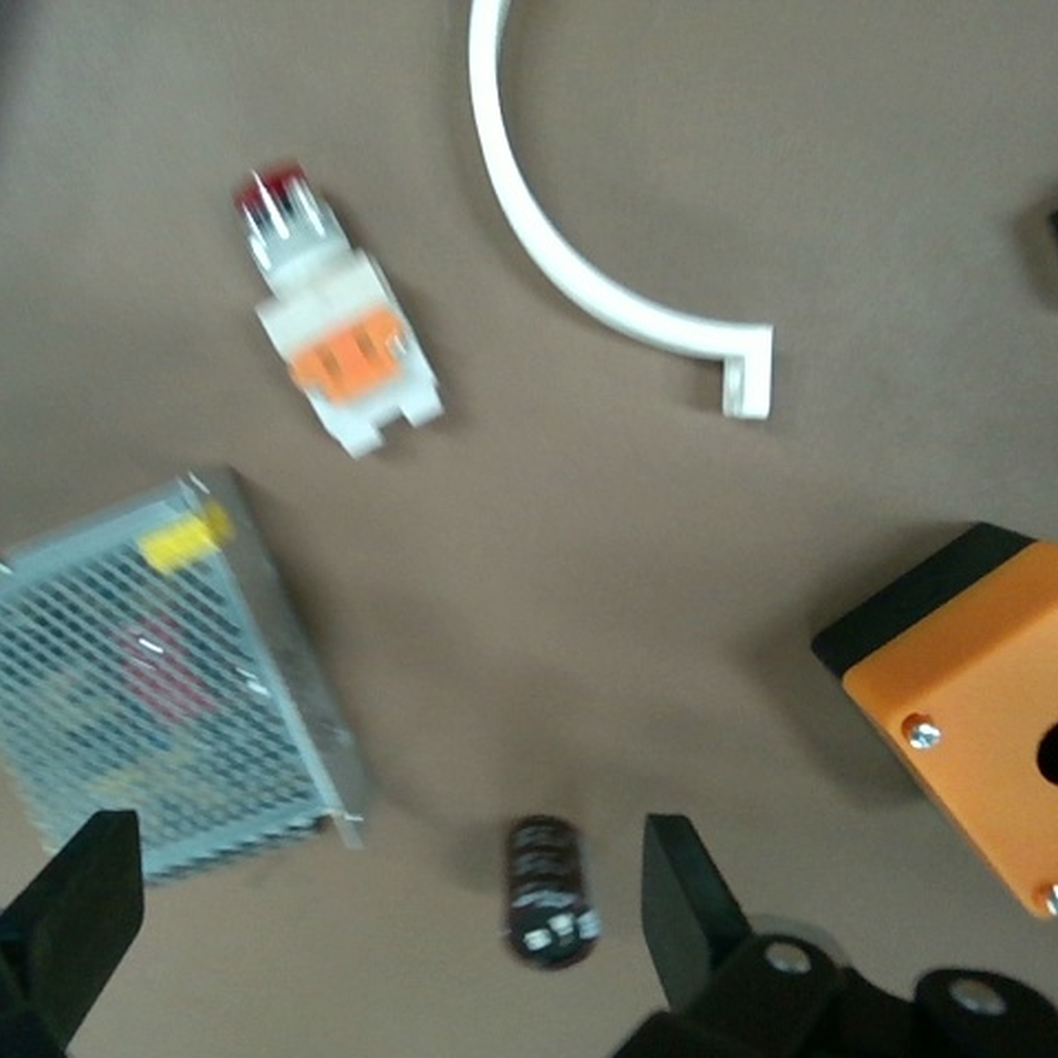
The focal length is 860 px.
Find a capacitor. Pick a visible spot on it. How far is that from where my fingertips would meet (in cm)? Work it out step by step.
Where the fingertips would meet: at (391, 861), depth ~ 16.4 cm
Capacitor: at (554, 924), depth ~ 25.7 cm
Ahead = object depth - fingertip depth = 25.7 - 16.4 = 9.3 cm
Right of the fingertips ~ 4.3 cm
Down from the fingertips ~ 5.4 cm
Straight-line distance = sqrt(ahead**2 + right**2 + down**2) = sqrt(9.3**2 + 4.3**2 + 5.4**2) = 11.6 cm
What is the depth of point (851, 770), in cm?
29.6
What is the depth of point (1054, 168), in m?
0.249
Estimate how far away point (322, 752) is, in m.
0.270
